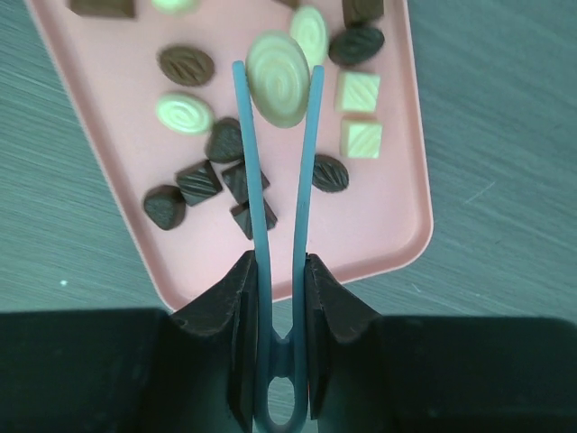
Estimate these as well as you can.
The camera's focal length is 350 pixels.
**Question:** For the point at (318, 305) and the point at (140, 345), which is farther from the camera?
**Answer:** The point at (318, 305).

**Question:** Please report the distance between the lens and the point at (537, 296).
**Answer:** 32cm.

**Question:** What's the spatial distance between the point at (492, 19) and the point at (543, 180)?
**Answer:** 13cm.

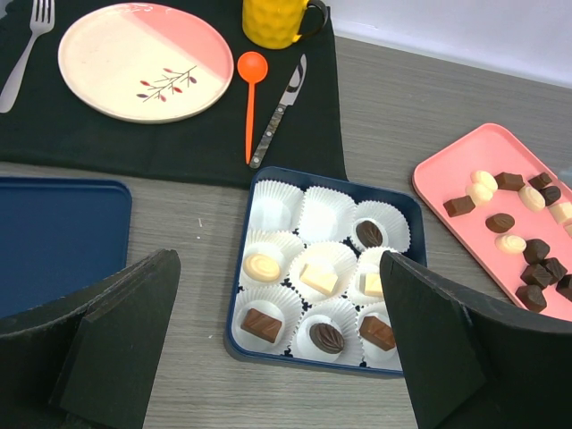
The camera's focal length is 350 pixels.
**Question:** For the point at (290, 222) and the point at (434, 144), which is farther from the camera?
**Answer:** The point at (434, 144).

**Question:** Please report the distance between the lens and the point at (50, 195).
**Answer:** 35cm.

**Question:** What's the spatial distance between the point at (290, 222) and the point at (295, 77)?
**Answer:** 23cm.

